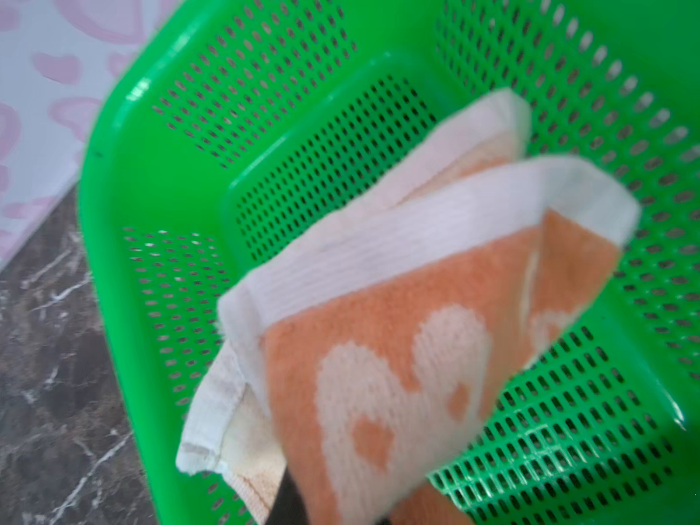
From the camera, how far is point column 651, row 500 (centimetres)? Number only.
16.4

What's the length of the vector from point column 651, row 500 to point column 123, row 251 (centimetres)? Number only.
31.7

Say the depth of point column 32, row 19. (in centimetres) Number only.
23.5

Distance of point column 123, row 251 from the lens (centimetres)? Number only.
16.9

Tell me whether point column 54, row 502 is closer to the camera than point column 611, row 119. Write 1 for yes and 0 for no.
0

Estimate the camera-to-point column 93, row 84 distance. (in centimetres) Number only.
29.5

